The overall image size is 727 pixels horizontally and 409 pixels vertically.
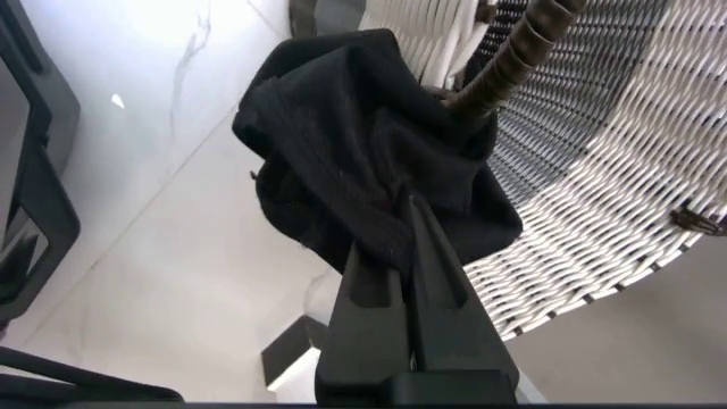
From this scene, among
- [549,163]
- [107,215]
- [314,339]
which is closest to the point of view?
[549,163]

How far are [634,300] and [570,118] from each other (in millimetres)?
777

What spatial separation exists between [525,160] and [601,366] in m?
0.80

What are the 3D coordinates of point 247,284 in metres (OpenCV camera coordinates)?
(-0.238, 0.166, 0.762)

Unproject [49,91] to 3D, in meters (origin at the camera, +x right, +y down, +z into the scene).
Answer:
(-0.273, -0.099, 0.316)

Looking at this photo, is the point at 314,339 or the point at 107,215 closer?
the point at 107,215

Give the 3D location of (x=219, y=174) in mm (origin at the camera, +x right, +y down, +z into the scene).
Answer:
(-242, -52, 625)

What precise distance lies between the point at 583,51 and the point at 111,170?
2.228 ft

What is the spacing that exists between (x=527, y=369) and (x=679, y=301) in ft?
1.38

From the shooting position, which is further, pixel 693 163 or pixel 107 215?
pixel 107 215

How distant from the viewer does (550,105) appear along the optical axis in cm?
48.3

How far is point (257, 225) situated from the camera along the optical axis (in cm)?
70.1

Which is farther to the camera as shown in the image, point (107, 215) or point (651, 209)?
point (107, 215)

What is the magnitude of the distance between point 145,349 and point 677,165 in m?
0.89

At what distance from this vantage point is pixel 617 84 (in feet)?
1.35

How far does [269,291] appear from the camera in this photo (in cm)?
79.2

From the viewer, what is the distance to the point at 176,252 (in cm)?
67.0

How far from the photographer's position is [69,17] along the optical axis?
45.4cm

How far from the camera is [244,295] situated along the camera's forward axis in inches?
30.51

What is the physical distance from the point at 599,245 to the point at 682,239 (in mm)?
65

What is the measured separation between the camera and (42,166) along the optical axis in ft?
1.10

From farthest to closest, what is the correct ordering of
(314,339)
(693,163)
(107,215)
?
(314,339) > (107,215) > (693,163)

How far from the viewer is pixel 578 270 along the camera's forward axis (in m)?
0.35
